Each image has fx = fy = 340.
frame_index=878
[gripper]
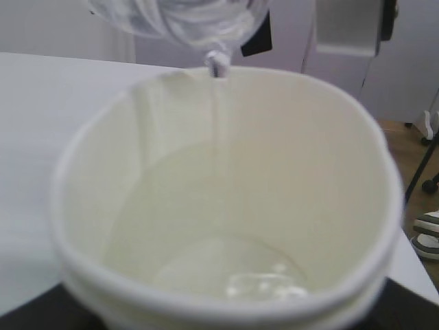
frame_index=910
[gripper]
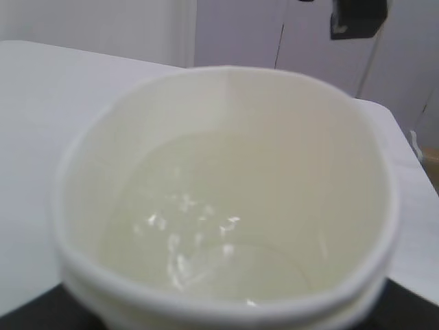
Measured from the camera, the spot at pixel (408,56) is 151 cm away.
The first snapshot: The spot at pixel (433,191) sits 140 cm from the camera.
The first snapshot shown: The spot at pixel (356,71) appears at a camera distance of 170 cm.
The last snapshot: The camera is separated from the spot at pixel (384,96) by 162 cm.
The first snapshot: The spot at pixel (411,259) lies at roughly 21 cm from the camera.
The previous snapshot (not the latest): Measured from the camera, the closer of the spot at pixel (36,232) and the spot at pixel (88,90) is the spot at pixel (36,232).
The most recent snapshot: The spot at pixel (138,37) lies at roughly 93 cm from the camera.
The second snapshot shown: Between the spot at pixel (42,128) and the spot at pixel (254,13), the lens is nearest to the spot at pixel (42,128).
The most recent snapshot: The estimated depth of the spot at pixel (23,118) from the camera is 31 cm.
